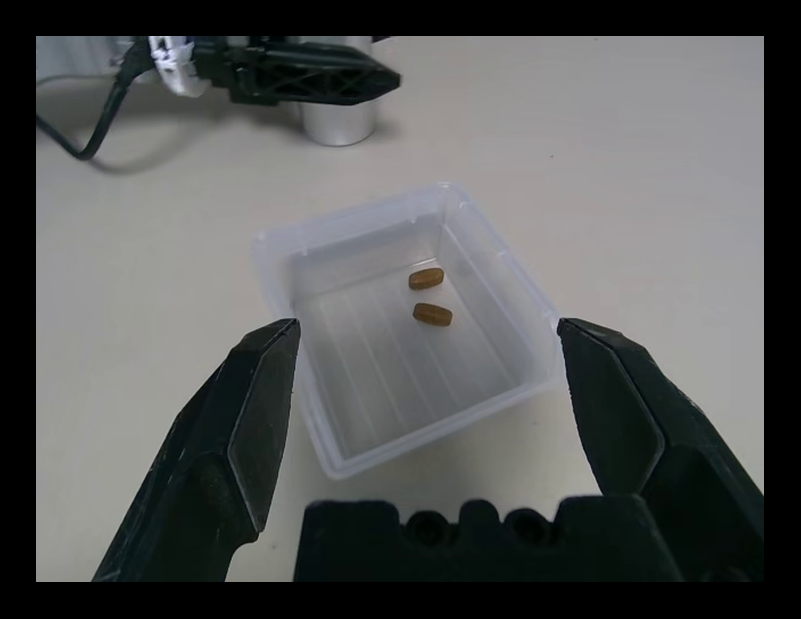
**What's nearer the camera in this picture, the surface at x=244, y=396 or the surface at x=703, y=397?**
surface at x=244, y=396

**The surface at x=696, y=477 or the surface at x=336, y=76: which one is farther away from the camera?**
surface at x=336, y=76

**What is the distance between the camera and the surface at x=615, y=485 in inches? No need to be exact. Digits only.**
3

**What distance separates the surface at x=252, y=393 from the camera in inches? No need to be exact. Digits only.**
4

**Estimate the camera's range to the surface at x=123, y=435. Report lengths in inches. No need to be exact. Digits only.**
8

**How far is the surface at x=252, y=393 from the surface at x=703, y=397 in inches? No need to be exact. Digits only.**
8

